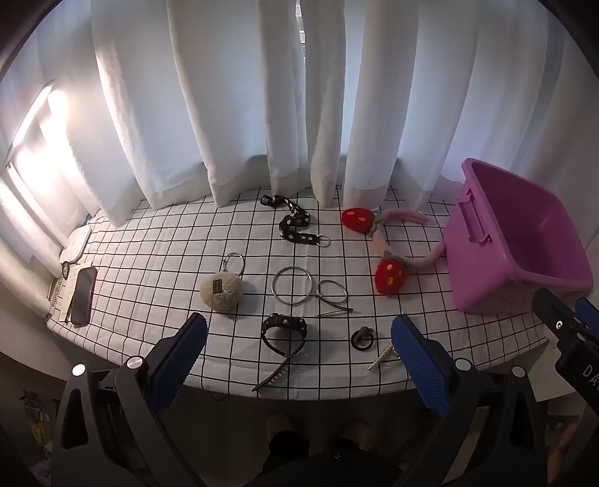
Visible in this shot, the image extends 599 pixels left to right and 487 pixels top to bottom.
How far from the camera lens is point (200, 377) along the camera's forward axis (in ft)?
0.993

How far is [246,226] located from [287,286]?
160 millimetres

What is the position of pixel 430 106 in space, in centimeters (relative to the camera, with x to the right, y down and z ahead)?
(23.5, -25.8, 30.6)

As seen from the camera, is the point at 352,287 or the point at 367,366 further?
the point at 352,287

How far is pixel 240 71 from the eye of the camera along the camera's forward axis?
0.298 metres

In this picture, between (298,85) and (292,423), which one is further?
(292,423)

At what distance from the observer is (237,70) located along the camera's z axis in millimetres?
294

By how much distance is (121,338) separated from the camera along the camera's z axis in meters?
0.329

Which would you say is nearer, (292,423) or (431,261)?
(431,261)

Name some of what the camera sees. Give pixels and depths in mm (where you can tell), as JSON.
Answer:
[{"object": "smaller silver hoop", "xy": [331, 291]}, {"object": "white curtain", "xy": [225, 112], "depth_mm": 342}, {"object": "worktop", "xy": [150, 262], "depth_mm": 428}]

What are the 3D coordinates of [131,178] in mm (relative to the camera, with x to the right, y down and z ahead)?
(-459, -196, 485)

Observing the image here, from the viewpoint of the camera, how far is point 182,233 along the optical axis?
1.538 ft

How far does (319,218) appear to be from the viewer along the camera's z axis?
47.0 centimetres

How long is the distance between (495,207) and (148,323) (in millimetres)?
742

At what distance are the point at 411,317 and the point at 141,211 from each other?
68.8 centimetres

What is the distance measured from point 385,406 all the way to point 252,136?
1.169 metres

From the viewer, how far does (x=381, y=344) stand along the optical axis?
1.069 feet

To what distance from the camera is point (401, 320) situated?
0.100 m
